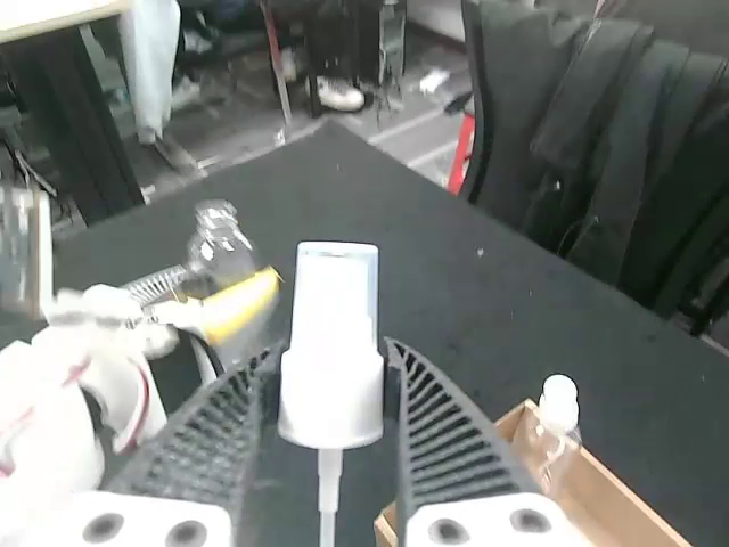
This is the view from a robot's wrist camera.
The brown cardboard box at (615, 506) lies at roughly 38.1 centimeters from the camera.
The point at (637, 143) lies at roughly 57.8 centimeters from the camera.
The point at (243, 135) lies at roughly 189.6 centimeters from the camera.
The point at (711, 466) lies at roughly 41.9 centimeters from the camera.
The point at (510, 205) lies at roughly 71.4 centimeters from the camera.
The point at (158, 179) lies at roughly 171.7 centimeters from the camera.
